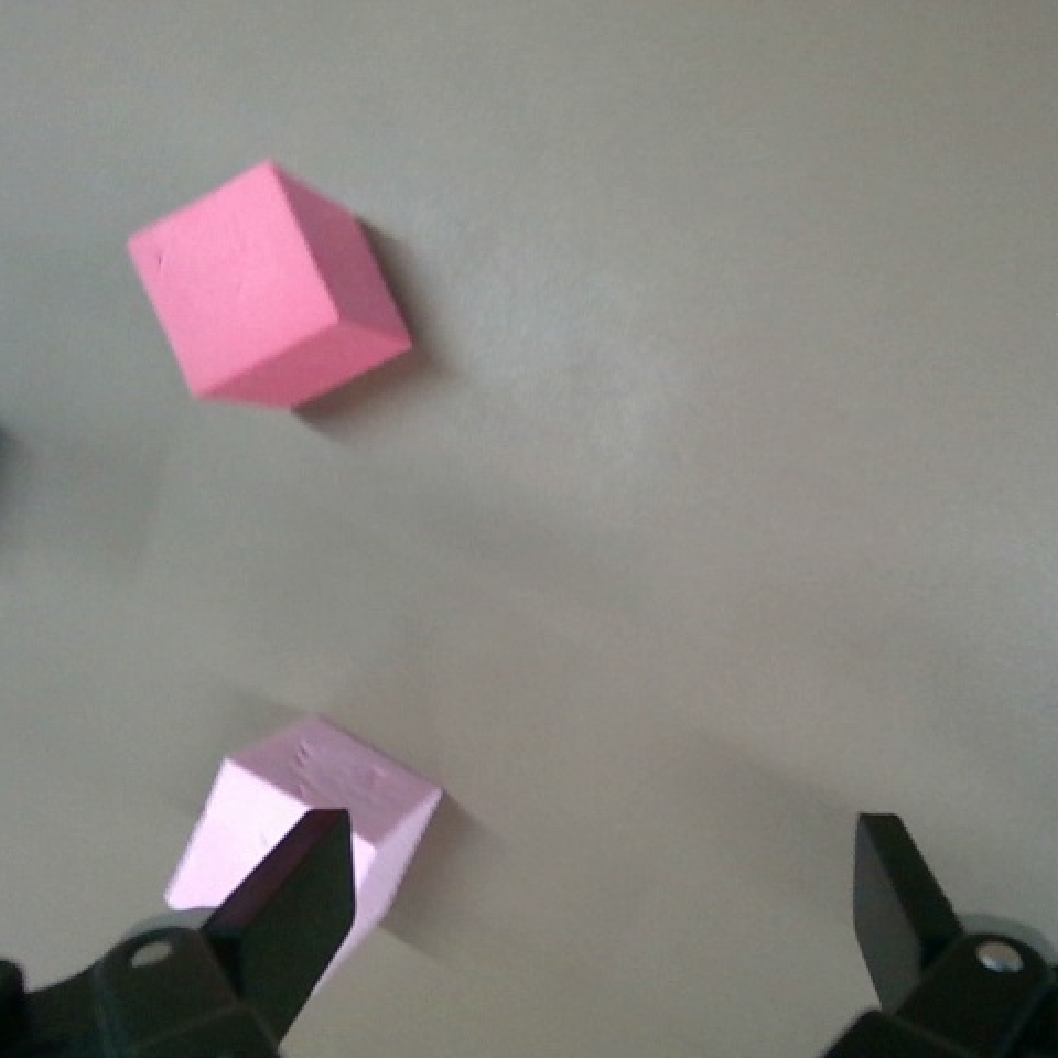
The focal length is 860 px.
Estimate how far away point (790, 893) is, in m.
0.331
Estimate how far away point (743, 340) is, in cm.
31.9
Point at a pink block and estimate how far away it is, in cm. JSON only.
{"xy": [261, 276], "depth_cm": 28.4}
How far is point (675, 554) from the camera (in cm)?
32.8
